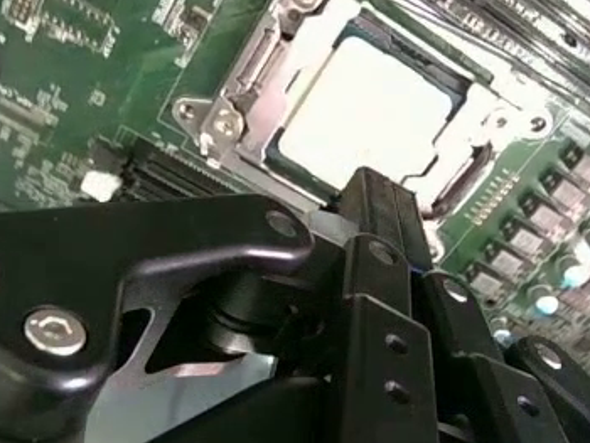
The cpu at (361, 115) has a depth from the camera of 20.1 cm.
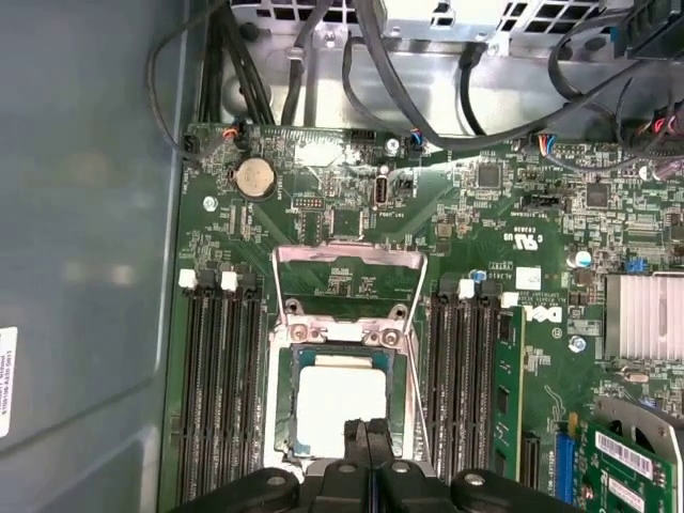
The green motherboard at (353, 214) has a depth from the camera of 22.3 cm.
